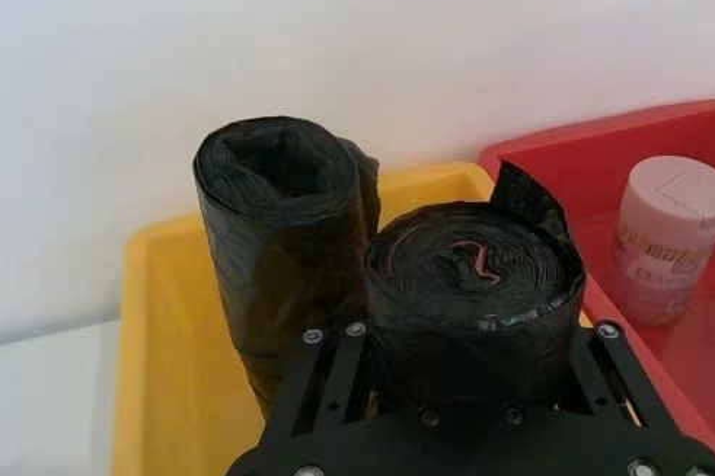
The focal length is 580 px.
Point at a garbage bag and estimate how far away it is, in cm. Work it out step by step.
Pixel: (471, 299)
Edge pixels: (366, 285), (584, 283)
Apparent size = √((584 - 366)² + (285 - 283)²) = 218 px
Real size ≈ 4.9 cm
Depth = focal length × real size / apparent size = 580 × 4.9 / 218 = 13.0 cm
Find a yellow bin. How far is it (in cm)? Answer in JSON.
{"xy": [166, 424], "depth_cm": 22.1}
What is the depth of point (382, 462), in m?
0.109
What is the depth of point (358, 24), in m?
0.254
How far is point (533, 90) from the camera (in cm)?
31.9
